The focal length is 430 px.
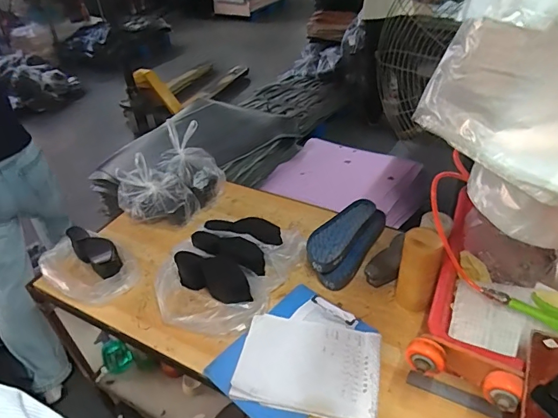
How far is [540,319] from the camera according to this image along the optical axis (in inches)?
31.54

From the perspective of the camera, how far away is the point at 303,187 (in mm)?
2061

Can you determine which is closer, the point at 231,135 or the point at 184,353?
the point at 184,353

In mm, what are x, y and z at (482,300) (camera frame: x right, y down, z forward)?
(416, 188, 877)

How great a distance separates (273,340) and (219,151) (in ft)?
4.793

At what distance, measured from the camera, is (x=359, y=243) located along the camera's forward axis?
43.96 inches

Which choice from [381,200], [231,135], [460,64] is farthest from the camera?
[231,135]

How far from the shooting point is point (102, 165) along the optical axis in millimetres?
2079

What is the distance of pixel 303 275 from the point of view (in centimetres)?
108.9

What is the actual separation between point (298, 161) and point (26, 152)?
1.217 meters

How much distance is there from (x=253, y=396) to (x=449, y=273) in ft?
1.515

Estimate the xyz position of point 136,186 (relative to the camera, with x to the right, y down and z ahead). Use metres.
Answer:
(-0.433, -0.070, 1.306)

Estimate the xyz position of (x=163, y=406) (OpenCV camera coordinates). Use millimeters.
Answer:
(-368, 633, 1369)

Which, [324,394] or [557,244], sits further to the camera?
[324,394]

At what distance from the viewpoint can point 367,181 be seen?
2.032 meters

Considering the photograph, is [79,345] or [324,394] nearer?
[324,394]

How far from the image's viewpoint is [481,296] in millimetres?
881

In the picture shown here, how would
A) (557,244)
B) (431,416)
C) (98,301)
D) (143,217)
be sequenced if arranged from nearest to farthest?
(557,244)
(431,416)
(98,301)
(143,217)

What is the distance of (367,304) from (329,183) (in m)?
1.109

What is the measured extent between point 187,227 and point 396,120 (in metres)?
1.934

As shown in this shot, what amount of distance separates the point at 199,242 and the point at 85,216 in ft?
4.223

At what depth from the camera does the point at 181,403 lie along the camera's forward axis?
1360mm

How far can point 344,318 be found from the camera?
0.974m
